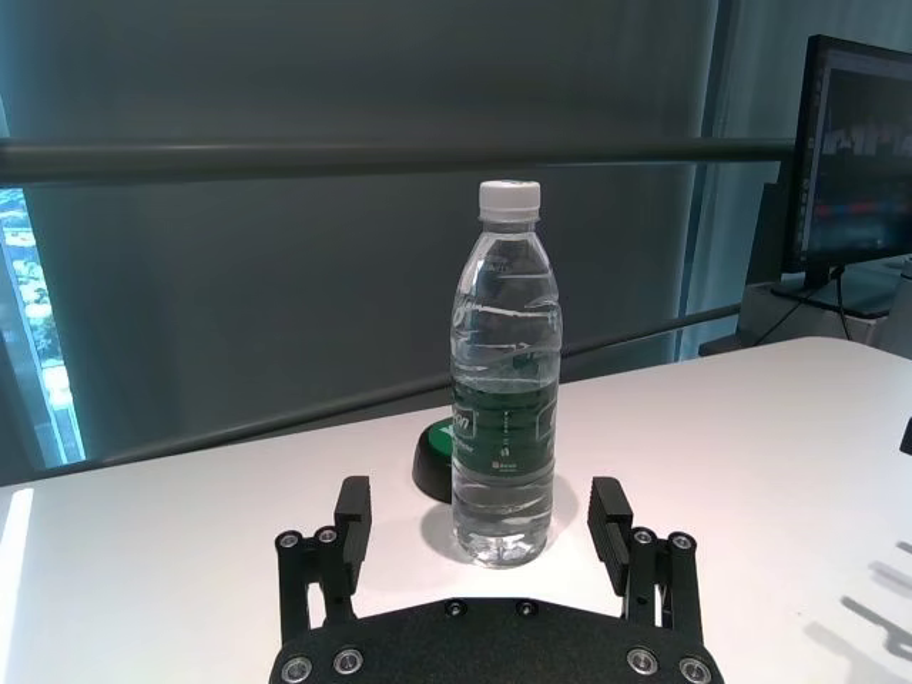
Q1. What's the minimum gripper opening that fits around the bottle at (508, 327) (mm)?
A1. 60 mm

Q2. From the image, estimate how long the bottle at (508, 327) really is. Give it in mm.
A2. 228 mm

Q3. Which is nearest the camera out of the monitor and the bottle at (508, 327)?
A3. the bottle

